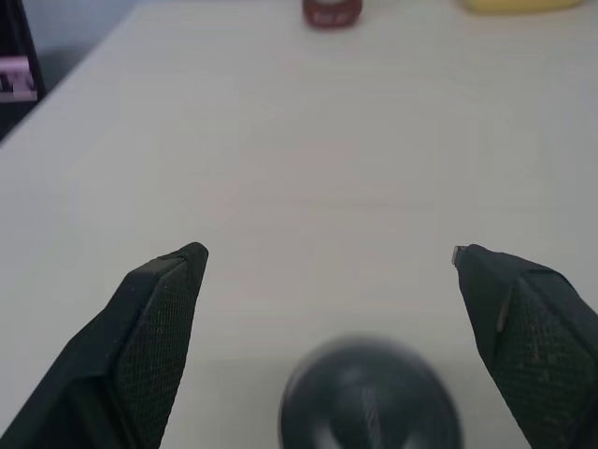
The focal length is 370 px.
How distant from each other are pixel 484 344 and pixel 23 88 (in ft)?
2.55

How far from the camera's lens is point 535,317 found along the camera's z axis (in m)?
0.07

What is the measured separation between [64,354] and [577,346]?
83 mm

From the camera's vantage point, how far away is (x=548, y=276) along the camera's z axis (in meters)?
0.07

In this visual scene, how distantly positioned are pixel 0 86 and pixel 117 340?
2.517 feet

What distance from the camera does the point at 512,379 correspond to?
0.241 feet

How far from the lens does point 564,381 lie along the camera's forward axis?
2.39 inches

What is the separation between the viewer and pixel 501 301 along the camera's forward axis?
0.08m

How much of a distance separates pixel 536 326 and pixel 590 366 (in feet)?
0.04

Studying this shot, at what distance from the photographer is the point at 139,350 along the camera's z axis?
6.3 cm

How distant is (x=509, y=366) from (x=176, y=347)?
2.72 inches

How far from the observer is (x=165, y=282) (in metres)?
0.07

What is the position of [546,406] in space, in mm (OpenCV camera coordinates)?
(44, 32, 65)

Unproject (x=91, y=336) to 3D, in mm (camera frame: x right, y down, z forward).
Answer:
(-35, 18, 61)

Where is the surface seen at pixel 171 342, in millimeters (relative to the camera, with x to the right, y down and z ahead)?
(-26, 24, 76)

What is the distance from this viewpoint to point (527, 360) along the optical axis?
6.9 cm

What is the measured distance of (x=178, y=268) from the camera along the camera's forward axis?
83 mm

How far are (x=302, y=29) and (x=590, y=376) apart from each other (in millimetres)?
486
